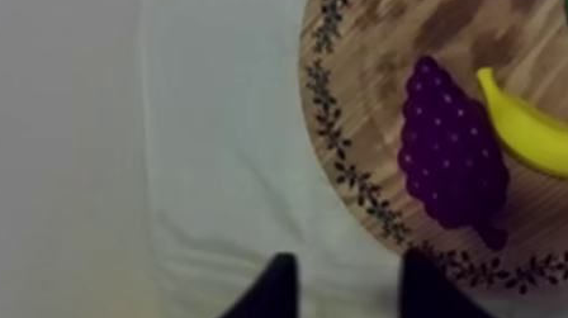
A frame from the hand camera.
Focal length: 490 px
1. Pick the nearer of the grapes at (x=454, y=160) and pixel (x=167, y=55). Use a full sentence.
Of the grapes at (x=454, y=160) and pixel (x=167, y=55), the shallower in depth is the grapes at (x=454, y=160).
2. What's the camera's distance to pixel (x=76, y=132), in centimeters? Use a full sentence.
Pixel (x=76, y=132) is at a depth of 47.1 cm.
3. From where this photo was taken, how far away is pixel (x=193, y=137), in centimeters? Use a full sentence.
By my estimate, pixel (x=193, y=137) is 49.3 cm from the camera.
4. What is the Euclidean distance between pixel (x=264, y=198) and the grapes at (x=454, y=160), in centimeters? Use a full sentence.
The actual distance between pixel (x=264, y=198) and the grapes at (x=454, y=160) is close to 20.3 cm.
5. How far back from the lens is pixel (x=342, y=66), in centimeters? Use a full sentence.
The range from the camera to pixel (x=342, y=66) is 37.9 cm.
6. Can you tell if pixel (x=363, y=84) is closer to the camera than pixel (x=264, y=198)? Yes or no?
Yes
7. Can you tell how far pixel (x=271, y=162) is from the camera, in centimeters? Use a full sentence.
The camera sees pixel (x=271, y=162) at a depth of 44.1 cm.
